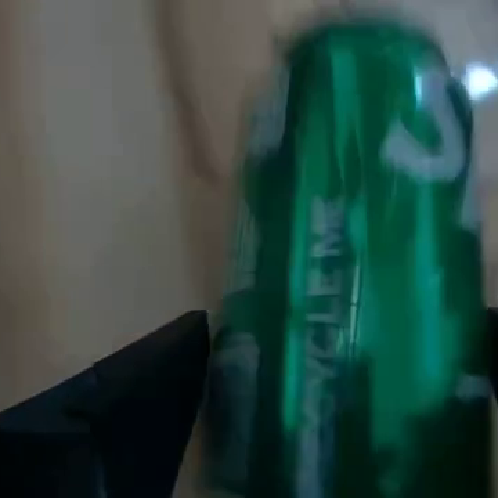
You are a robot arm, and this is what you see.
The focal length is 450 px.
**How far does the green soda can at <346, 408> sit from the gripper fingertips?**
Around 1.2 inches to the green soda can at <346, 408>.

